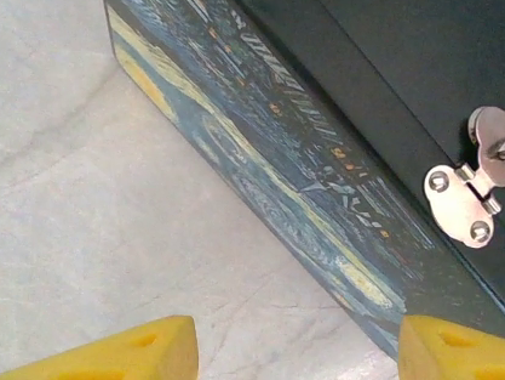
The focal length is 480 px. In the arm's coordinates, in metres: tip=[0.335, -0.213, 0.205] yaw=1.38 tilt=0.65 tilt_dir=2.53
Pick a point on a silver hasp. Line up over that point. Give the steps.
Silver hasp: at (483, 178)
Going straight down, the gripper lands at: (199, 263)
Gap right in the image ≈ 0.047 m
Gap up in the image ≈ 0.033 m
Image right, in the arm's axes = (cos(yaw), sin(yaw)) = (cos(1.38), sin(1.38)) = (0.190, 0.982)
Image up, in the arm's axes = (-sin(yaw), cos(yaw)) = (-0.982, 0.190)
Move = gap right × image right + gap up × image up = 0.047 × (0.190, 0.982) + 0.033 × (-0.982, 0.190) = (-0.023, 0.052) m
Target = tip + move = (0.335, -0.213) + (-0.023, 0.052) = (0.312, -0.161) m
Distance to move = √((-0.023)² + 0.052²) = 0.057 m
Already lined up (within 0.02 m)? 0.057 ≥ 0.02, so no
